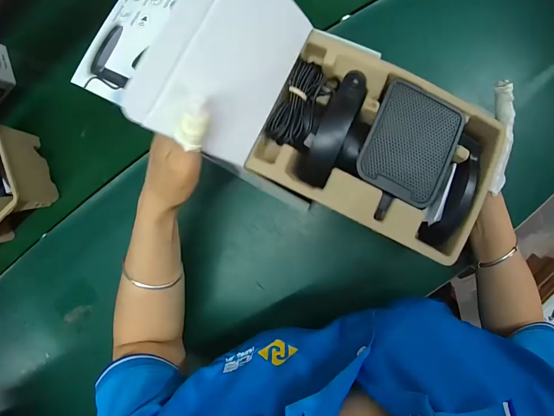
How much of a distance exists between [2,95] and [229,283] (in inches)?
20.69

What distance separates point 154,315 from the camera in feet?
1.132

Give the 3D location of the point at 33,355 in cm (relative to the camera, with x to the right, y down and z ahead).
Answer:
(-43.0, 27.7, 48.9)

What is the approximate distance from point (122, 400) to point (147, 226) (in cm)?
16.2

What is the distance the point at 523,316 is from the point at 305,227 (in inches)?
11.79

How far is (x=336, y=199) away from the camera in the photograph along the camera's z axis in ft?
1.024

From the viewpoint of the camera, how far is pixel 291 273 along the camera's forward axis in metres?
0.420

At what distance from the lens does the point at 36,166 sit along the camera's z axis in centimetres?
44.2

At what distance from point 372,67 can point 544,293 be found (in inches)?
38.37

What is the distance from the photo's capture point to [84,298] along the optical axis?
18.73 inches

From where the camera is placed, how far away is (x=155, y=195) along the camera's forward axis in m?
0.287

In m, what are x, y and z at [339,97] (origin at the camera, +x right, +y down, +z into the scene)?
(0.061, -0.104, 0.323)

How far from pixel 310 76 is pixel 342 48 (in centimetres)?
4.2

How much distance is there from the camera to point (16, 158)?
0.396 meters

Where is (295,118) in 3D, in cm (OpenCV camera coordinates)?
(1.8, -8.3, 32.4)

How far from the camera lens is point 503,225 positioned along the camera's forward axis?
33.2cm

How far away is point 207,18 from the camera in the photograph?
8.23 inches
